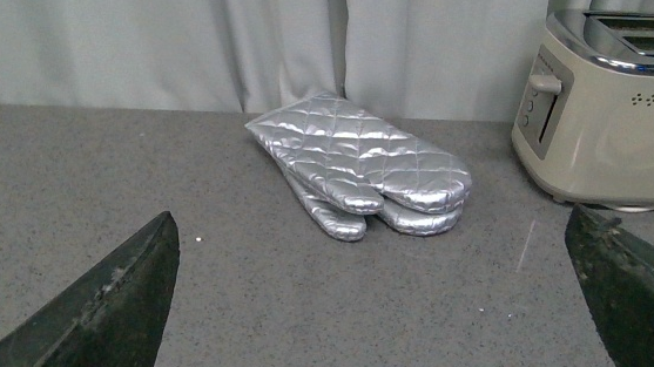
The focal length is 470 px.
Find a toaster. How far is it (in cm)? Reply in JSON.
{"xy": [605, 129], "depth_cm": 46.9}
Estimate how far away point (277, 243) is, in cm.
47.6
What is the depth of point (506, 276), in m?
0.446
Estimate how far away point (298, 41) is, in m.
0.625
